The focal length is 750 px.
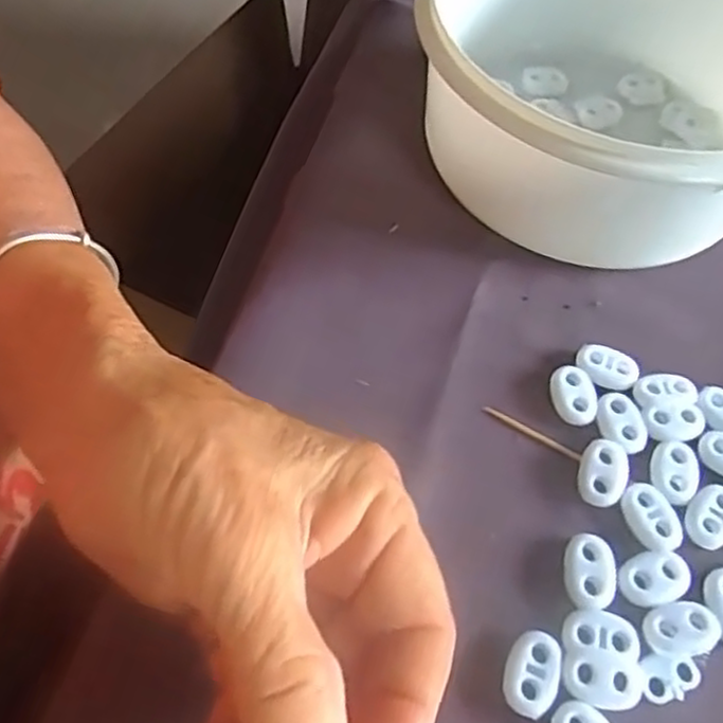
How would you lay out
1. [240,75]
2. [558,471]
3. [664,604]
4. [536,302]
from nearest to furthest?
1. [664,604]
2. [558,471]
3. [536,302]
4. [240,75]

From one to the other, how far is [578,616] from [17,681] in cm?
19.1

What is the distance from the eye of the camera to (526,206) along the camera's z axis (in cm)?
28.4

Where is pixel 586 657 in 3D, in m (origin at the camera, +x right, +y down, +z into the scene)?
(0.066, 0.085, 0.227)

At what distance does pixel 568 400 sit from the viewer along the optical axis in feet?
0.886

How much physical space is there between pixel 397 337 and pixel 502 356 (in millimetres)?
40

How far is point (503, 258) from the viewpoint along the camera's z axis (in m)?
0.305

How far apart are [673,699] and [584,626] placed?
0.102 ft

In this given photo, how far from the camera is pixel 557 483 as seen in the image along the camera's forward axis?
0.859 feet

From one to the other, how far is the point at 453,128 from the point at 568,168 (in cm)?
5.1

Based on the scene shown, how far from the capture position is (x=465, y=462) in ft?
0.868

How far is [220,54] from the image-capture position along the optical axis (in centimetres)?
70.7

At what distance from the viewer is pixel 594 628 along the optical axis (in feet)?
0.759

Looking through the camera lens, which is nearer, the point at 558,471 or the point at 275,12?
the point at 558,471

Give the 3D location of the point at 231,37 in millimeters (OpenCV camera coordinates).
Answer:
(-127, -316, 705)

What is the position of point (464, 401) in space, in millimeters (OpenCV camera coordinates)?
(38, 14, 274)

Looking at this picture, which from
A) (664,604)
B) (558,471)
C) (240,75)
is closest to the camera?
(664,604)

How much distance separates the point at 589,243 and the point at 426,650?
0.561ft

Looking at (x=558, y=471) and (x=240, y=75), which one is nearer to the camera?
(x=558, y=471)

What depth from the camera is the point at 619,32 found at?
0.344 metres

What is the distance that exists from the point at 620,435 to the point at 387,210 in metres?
0.131

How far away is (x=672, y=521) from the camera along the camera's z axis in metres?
0.249

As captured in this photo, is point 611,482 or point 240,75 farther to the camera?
point 240,75
